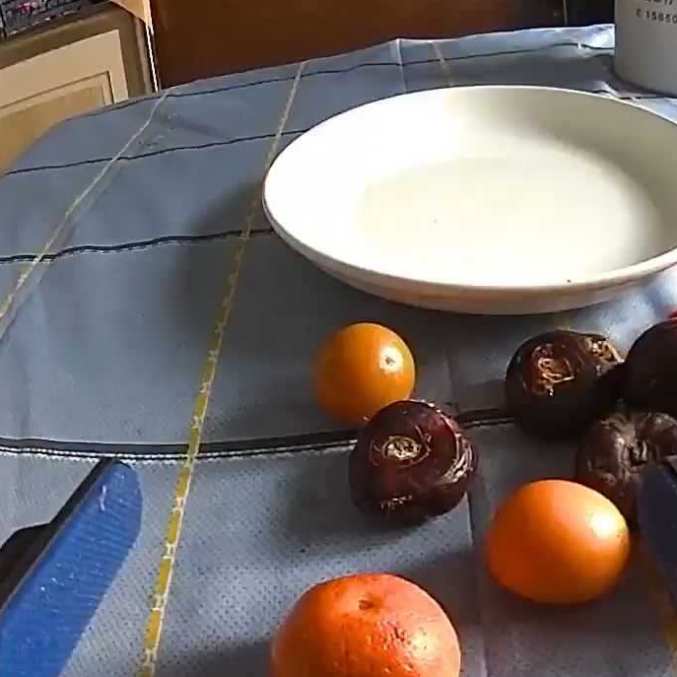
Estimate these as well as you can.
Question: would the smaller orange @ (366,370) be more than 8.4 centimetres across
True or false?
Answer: false

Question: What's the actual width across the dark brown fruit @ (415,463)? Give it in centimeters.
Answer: 4.0 centimetres

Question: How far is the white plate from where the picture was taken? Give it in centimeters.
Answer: 34.8 centimetres

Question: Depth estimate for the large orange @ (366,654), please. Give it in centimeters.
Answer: 11.7 centimetres

